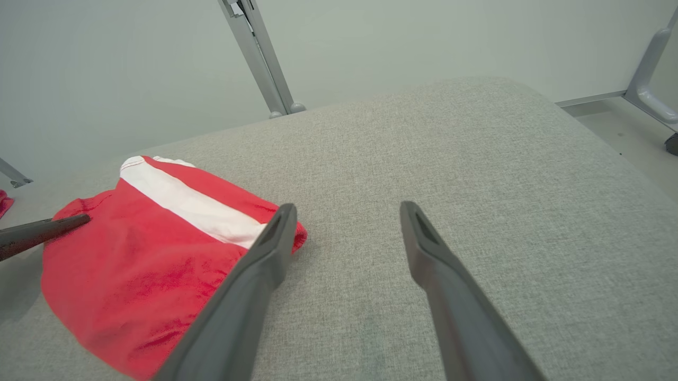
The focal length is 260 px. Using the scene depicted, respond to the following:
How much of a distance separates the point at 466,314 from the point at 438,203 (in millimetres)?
155

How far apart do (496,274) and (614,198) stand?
0.375 feet

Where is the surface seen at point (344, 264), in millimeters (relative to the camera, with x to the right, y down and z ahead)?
(4, 55, 190)

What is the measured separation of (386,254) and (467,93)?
0.800 feet

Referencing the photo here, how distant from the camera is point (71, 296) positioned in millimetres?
204

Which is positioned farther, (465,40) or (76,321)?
(465,40)

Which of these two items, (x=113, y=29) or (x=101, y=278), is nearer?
(x=101, y=278)

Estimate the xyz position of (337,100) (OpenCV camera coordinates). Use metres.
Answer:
(-0.006, -0.227, 0.673)

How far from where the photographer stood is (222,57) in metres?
0.583

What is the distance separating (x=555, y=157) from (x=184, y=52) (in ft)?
2.272

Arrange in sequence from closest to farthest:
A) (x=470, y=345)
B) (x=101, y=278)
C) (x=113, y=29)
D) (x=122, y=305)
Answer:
(x=470, y=345), (x=122, y=305), (x=101, y=278), (x=113, y=29)

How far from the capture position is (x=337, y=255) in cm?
19.6

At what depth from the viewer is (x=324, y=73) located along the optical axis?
2.053 ft

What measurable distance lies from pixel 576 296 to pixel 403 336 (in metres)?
0.102

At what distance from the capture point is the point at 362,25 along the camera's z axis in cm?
55.2

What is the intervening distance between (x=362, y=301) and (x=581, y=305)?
0.412ft

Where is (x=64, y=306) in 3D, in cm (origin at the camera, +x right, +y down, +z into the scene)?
(-22.3, 9.5, 19.8)

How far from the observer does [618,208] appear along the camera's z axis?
17.8cm

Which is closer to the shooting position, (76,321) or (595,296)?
(595,296)

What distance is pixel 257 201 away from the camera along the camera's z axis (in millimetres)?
228

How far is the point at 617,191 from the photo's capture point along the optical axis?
0.188 meters

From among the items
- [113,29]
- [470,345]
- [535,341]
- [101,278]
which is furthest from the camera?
[113,29]

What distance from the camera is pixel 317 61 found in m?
0.606
